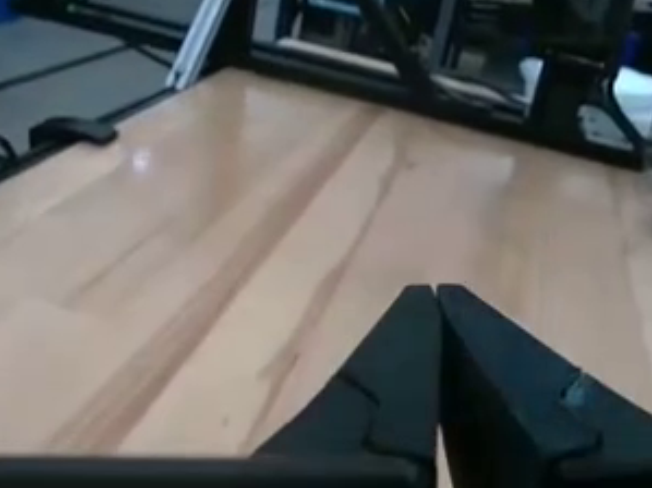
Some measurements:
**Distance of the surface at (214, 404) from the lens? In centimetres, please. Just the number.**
31.7

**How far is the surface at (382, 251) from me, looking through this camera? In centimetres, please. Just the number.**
45.9

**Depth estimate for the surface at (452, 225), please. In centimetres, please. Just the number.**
50.9

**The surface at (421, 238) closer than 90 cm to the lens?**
Yes.

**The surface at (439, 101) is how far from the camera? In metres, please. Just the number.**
0.710

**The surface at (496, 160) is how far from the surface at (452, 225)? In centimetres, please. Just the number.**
15.5

